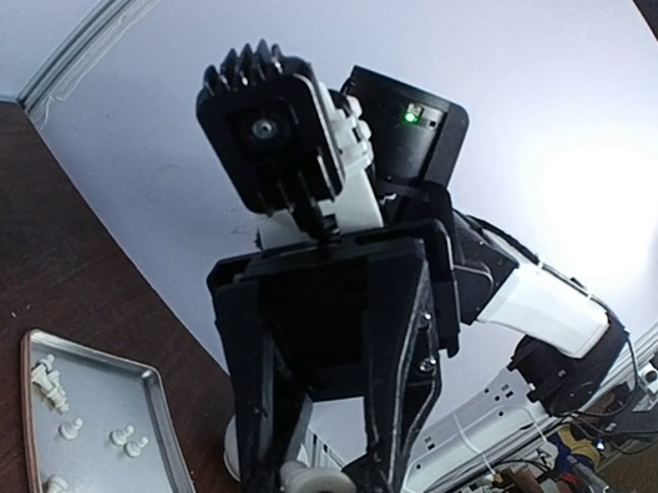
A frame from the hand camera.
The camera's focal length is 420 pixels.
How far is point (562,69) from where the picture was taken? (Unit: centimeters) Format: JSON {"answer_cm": 54.9}
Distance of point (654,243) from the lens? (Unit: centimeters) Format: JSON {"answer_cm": 59.6}
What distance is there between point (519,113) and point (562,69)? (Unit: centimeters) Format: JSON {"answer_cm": 11.3}
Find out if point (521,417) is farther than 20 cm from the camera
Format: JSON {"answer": true}
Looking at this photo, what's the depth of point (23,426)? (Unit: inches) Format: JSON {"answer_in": 9.8}
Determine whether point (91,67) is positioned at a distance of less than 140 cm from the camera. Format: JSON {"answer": true}
